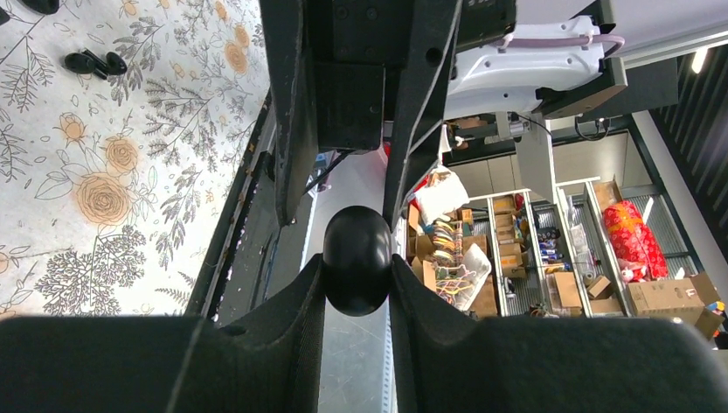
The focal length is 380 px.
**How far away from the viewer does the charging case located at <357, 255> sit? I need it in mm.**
around 121 millimeters

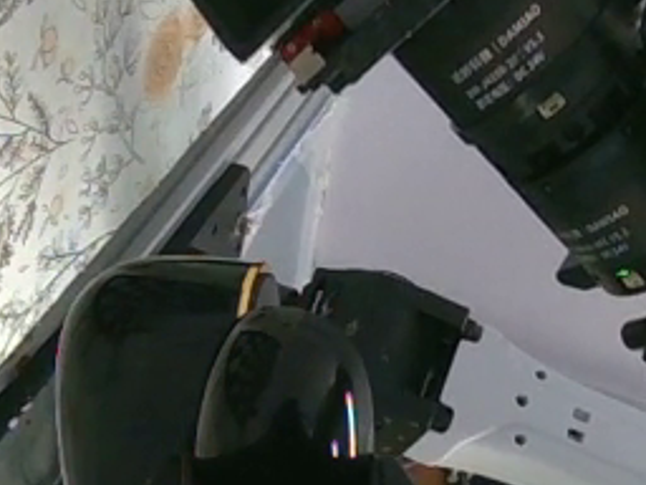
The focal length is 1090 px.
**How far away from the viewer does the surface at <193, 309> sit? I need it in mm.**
around 149 millimeters

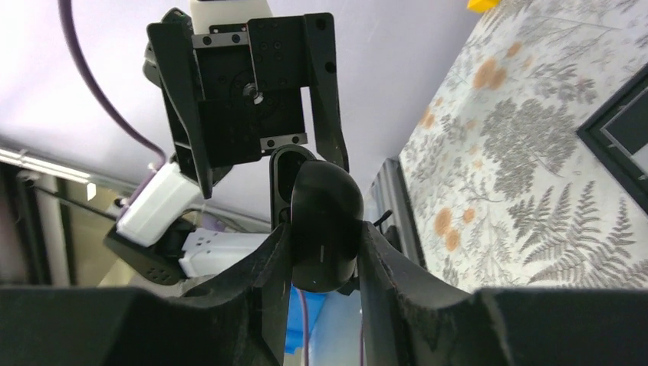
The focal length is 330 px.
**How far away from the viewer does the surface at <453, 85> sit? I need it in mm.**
around 554 millimeters

